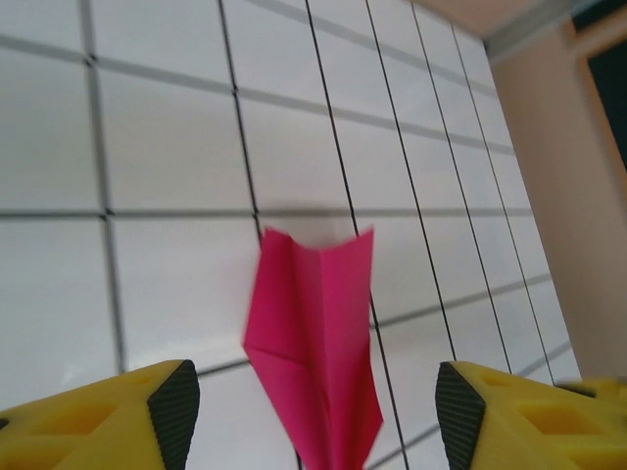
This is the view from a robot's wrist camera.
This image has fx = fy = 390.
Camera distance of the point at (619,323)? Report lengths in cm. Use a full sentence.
The camera is separated from the point at (619,323) by 58.3 centimeters.

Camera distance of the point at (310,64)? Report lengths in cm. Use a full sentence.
The camera is separated from the point at (310,64) by 36.3 centimeters.

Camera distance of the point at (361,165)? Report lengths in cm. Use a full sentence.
The camera is separated from the point at (361,165) by 37.1 centimeters.

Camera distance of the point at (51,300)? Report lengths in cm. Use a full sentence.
The camera is separated from the point at (51,300) by 19.5 centimeters.

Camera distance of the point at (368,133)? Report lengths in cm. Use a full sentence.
The camera is separated from the point at (368,133) by 39.1 centimeters.

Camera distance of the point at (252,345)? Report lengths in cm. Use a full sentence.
The camera is separated from the point at (252,345) by 25.5 centimeters.

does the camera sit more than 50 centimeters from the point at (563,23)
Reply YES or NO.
YES

